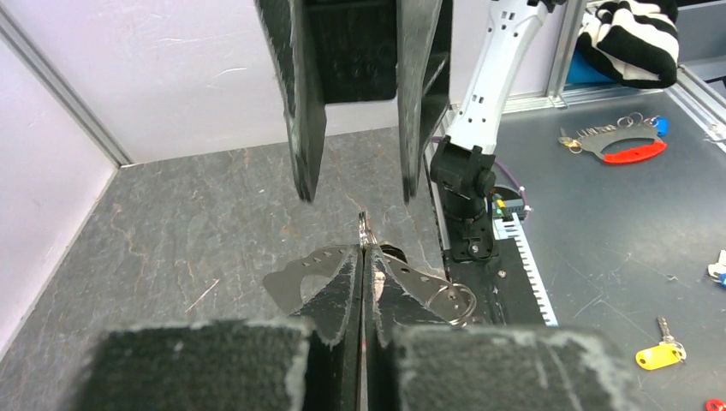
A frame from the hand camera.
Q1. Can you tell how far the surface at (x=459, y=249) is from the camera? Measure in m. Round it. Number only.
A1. 0.57

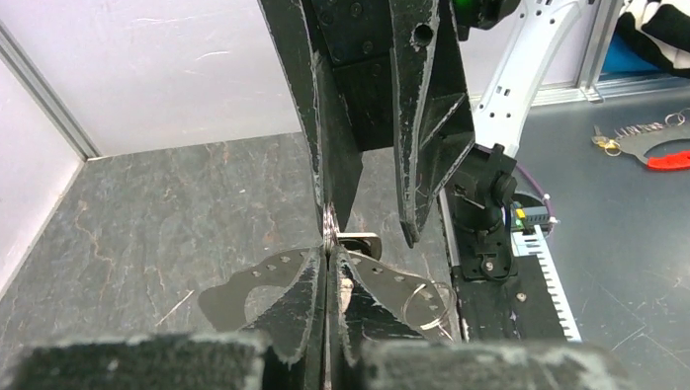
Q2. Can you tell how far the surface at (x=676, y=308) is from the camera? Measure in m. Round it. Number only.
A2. 0.50

